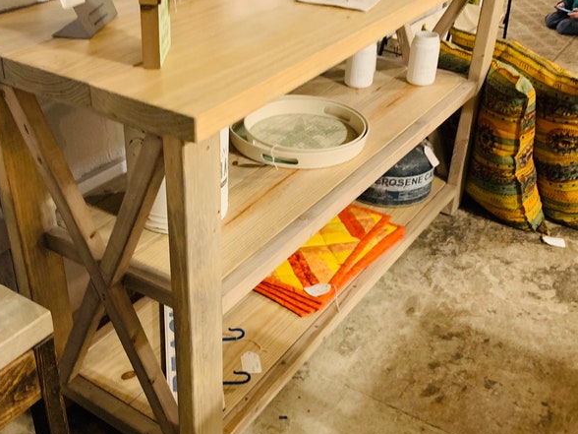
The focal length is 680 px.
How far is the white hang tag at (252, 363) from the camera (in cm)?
153.7
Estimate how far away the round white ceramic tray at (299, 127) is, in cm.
164.2
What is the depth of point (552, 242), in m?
2.219
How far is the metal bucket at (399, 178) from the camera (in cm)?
209.6
